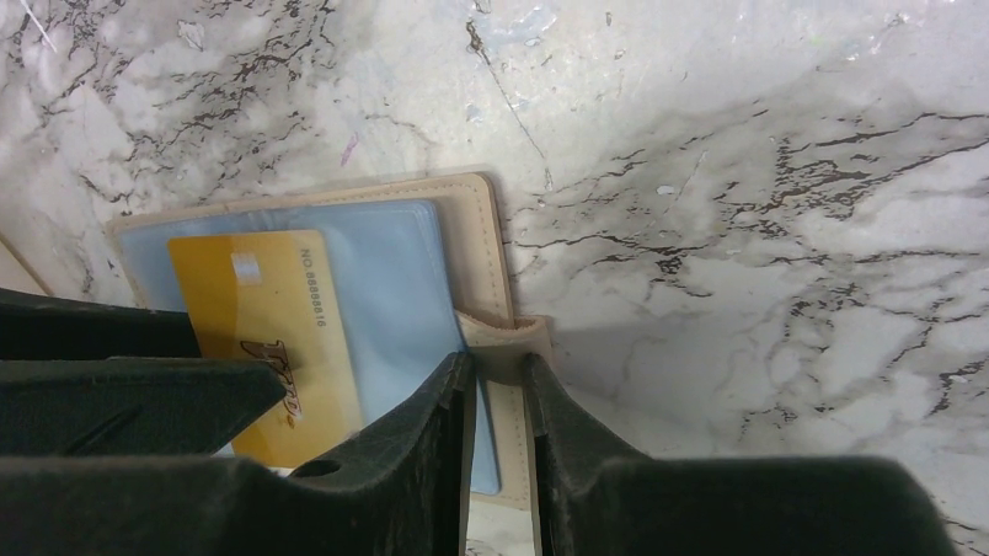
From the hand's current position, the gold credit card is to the left.
